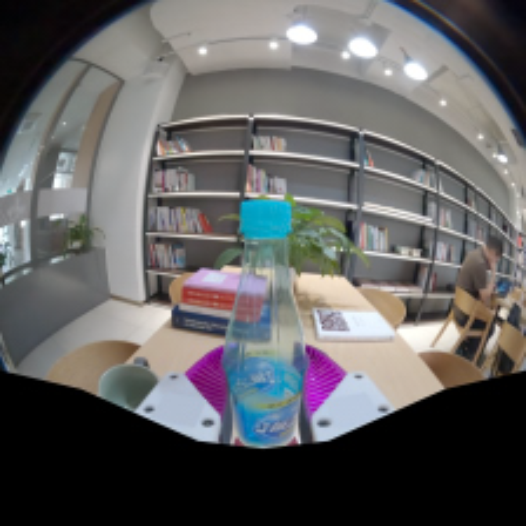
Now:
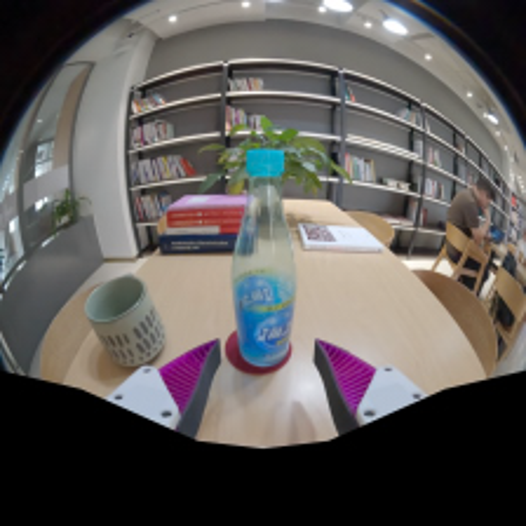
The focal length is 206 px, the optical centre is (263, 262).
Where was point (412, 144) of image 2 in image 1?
[425, 207]
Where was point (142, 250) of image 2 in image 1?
[150, 296]
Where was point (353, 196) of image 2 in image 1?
[365, 266]
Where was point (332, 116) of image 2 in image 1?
[349, 181]
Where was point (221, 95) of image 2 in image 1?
[245, 152]
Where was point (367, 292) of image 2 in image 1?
[375, 387]
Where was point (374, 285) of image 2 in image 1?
[383, 379]
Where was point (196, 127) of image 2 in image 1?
[217, 183]
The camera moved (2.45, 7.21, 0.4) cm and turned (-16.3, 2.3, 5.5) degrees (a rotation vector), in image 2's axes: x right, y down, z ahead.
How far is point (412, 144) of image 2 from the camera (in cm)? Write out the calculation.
Match in image 1: (425, 207)
Lens distortion: too large to triangulate
Depth by eye ≈ 165.6 cm
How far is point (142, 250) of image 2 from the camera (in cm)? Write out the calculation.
Match in image 1: (150, 296)
Lens distortion: too large to triangulate
Depth by eye ≈ 215.4 cm
